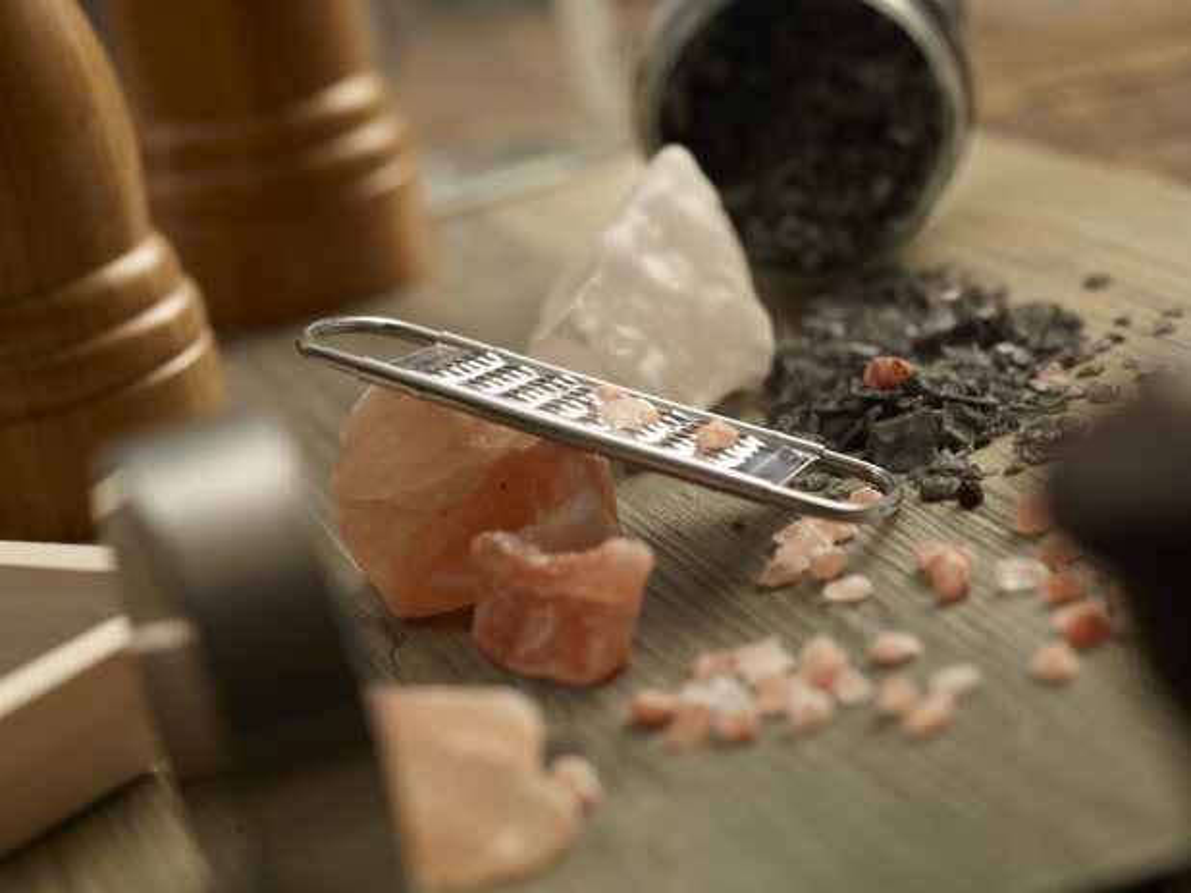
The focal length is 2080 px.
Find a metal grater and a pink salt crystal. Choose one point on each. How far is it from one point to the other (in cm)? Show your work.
Metal grater: at (581, 421), depth ≈ 41.4 cm
Pink salt crystal: at (451, 496), depth ≈ 42.2 cm
Gap across the image ≈ 3.0 cm
Depth gap = 42.2 − 41.4 = 0.8 cm
Total distance = √(gap across the image² + depth gap²) = √(3.0² + 0.8²) = 3.1 cm
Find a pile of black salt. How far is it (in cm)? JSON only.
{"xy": [943, 380], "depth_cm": 47.5}
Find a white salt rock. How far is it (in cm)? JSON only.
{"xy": [661, 296], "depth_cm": 49.3}
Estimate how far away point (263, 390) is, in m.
0.57
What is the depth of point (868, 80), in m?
0.57
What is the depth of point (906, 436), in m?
0.46
